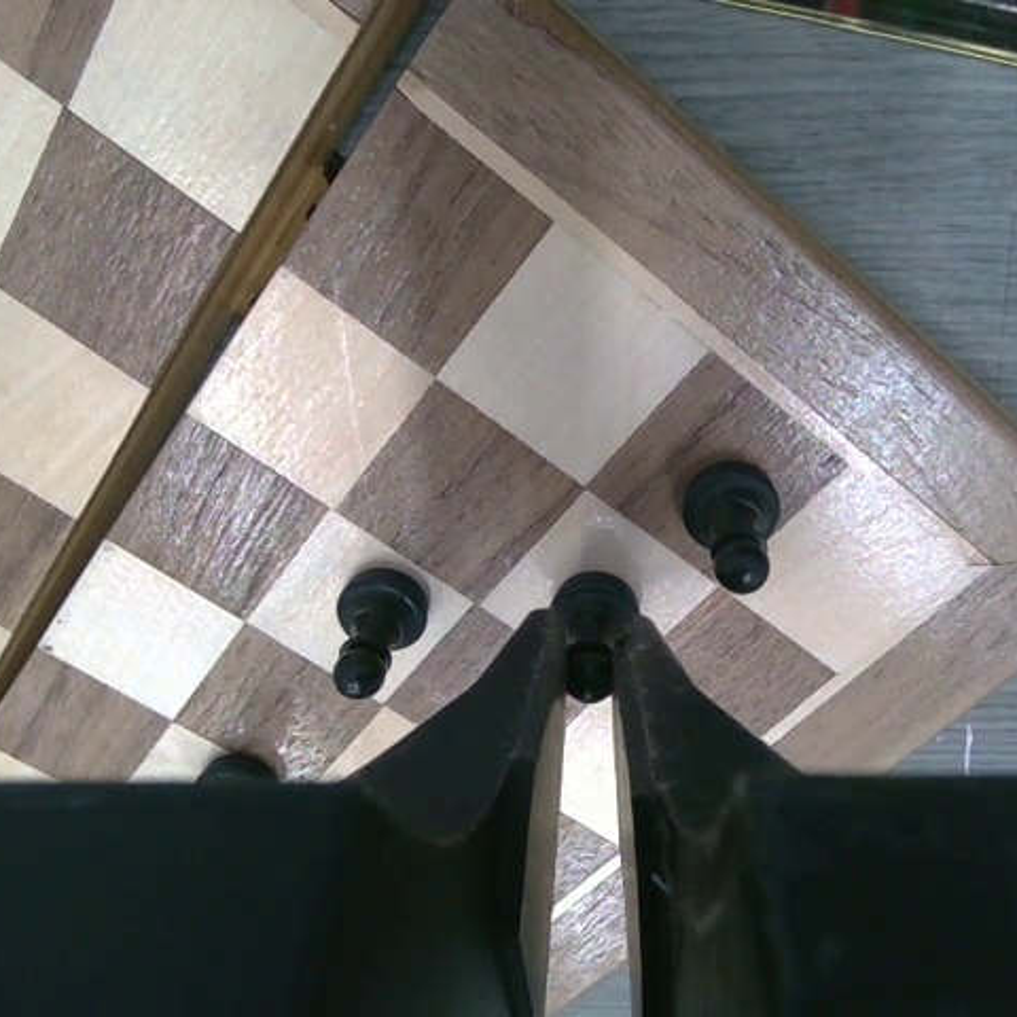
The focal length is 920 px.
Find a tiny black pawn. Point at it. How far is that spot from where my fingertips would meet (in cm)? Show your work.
Where the fingertips would meet: pixel (584, 631), depth ≈ 14.9 cm
Tiny black pawn: pixel (729, 503), depth ≈ 14.3 cm
Ahead = object depth − fingertip depth = 14.3 − 14.9 = -0.6 cm
Right of the fingertips ≈ 2.3 cm
Down from the fingertips ≈ -2.1 cm
Straight-line distance = √(ahead² + right² + down²) = √((-0.6)² + 2.3² + (-2.1)²) = 3.2 cm
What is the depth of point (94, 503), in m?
0.15
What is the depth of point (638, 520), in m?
0.15
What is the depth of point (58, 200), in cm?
13.1
